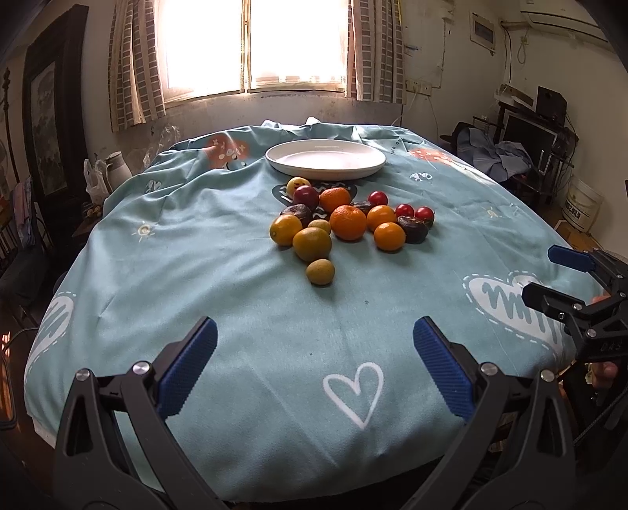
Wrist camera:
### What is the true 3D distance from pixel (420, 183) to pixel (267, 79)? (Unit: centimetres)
108 cm

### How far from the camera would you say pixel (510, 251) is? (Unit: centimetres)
27 cm

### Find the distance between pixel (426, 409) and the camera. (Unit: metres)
0.13 m

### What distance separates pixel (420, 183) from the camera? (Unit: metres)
0.45 m

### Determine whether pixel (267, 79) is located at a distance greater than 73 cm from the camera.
Yes

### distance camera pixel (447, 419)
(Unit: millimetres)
117 mm

